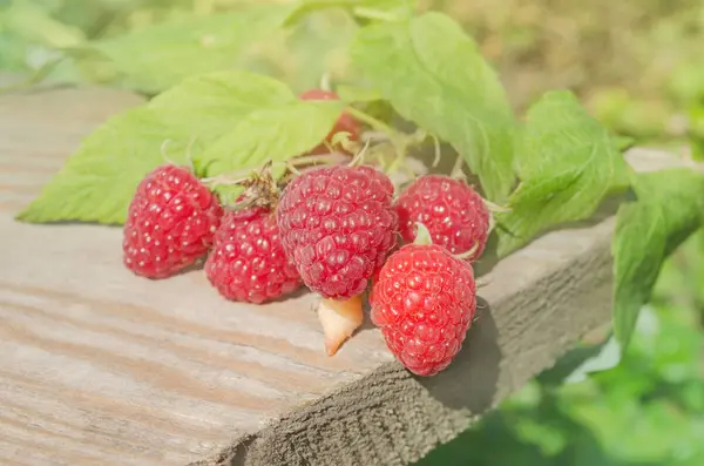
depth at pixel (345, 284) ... 9.7 inches.
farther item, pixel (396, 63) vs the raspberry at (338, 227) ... Pixel (396, 63).
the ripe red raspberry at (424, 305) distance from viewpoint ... 9.5 inches.
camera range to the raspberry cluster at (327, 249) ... 9.7 inches.
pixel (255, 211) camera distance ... 10.5 inches.
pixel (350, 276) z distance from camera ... 9.7 inches.
